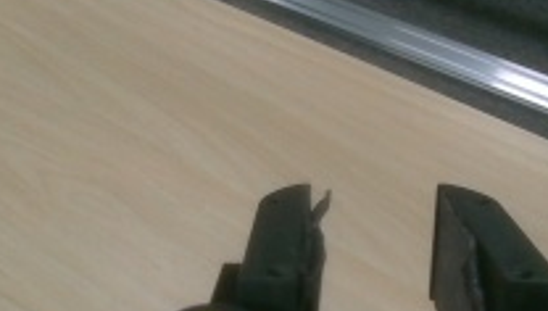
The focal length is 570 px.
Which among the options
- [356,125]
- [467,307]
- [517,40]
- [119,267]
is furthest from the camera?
[517,40]

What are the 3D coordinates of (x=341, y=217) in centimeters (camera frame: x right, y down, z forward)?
(3.6, 3.3, 30.4)

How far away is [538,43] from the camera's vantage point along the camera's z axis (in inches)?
46.36

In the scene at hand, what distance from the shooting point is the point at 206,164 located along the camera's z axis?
1.092 feet

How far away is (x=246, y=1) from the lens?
1.349m

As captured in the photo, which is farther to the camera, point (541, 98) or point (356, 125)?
point (541, 98)

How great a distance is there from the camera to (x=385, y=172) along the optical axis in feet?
1.037

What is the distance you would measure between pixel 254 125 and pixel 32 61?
0.162 meters

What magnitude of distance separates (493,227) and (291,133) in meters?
0.258

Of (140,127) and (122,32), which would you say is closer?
(140,127)

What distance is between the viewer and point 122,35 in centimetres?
40.2

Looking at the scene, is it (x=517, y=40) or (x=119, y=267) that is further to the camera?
(x=517, y=40)

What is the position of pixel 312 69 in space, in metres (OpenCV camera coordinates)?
(0.025, -0.054, 0.365)

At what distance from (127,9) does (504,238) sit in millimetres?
380

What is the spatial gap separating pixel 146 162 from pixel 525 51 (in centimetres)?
104.9

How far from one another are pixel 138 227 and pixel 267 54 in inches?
5.52

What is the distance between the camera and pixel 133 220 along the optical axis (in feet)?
1.043

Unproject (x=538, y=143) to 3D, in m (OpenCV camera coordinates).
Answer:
(0.151, -0.007, 0.316)

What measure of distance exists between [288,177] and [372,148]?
51mm

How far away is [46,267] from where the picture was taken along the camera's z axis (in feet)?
1.009

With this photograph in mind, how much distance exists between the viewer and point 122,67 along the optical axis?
1.261ft

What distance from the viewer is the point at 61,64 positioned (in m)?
0.391

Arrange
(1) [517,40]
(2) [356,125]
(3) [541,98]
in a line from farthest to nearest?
(1) [517,40] → (3) [541,98] → (2) [356,125]
